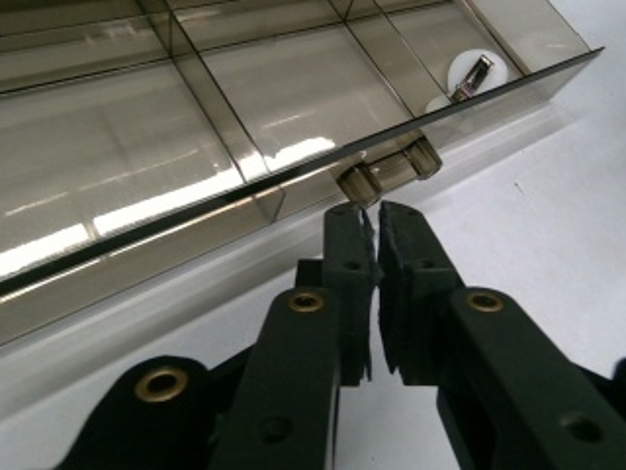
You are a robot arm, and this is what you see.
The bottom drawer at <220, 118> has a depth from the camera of 138 mm.
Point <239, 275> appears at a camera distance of 118 mm.
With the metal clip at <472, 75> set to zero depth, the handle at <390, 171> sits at -54 mm.
